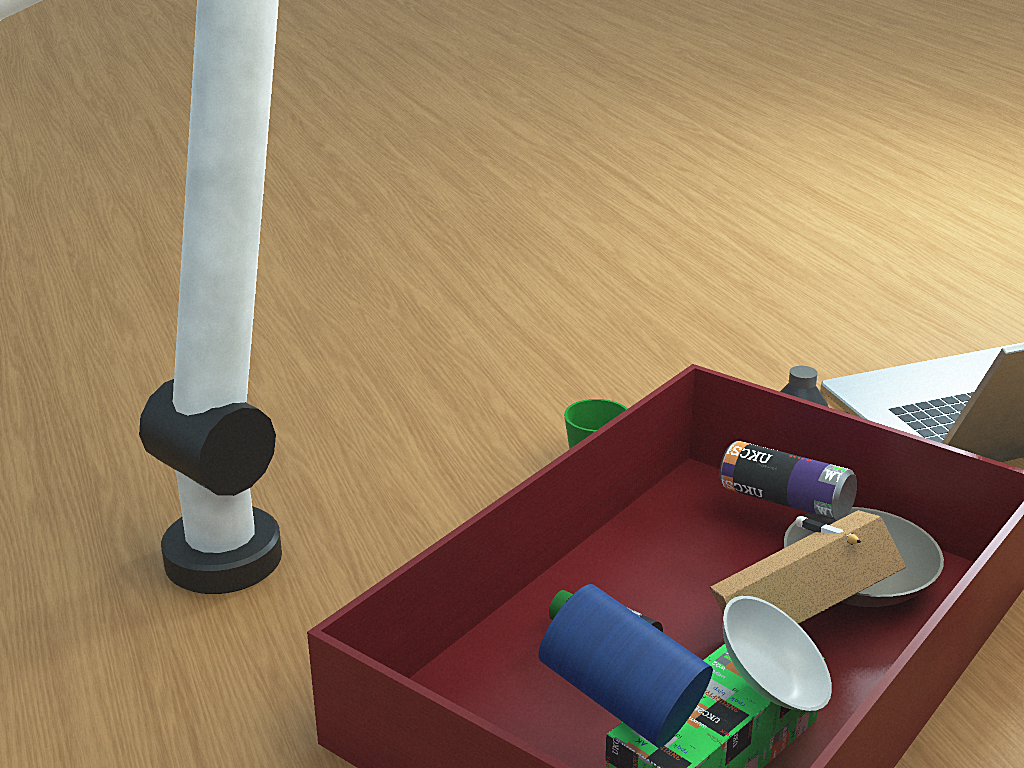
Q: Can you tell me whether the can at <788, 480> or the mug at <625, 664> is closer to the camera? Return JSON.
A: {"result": "mug"}
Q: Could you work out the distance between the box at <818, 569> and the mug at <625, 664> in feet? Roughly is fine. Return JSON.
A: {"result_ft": 1}
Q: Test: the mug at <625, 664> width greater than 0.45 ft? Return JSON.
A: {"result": false}
